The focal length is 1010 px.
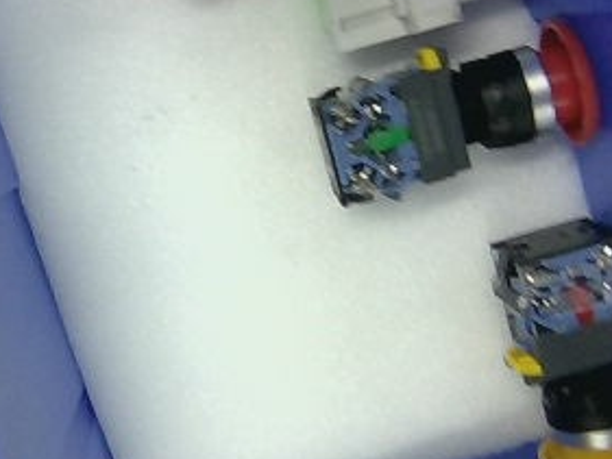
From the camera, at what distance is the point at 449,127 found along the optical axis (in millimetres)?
294

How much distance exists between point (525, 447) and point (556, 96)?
0.421 ft

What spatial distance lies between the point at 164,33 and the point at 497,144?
4.25 inches

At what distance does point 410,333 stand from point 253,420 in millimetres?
61

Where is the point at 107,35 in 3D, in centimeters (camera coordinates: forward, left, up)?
(31.5, 6.3, 6.2)

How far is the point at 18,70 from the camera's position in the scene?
0.314 meters

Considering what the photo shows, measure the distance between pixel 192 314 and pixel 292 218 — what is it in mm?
47

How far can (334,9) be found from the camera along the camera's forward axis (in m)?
0.294

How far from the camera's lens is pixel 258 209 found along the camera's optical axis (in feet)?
1.091

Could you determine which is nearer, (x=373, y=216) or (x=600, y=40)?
(x=600, y=40)

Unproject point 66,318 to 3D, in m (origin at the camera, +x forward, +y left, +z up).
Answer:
(0.333, 0.080, -0.030)

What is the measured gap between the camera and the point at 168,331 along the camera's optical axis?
338mm

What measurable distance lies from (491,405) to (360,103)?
125mm

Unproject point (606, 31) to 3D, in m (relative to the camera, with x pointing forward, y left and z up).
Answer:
(0.276, -0.078, 0.052)

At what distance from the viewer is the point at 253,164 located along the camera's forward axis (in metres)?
0.329

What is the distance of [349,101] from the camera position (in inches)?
11.58

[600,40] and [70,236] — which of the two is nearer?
[600,40]

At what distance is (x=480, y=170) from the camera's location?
33.7 cm

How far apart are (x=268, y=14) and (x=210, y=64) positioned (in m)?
0.024

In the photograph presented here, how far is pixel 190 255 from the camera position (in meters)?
0.333
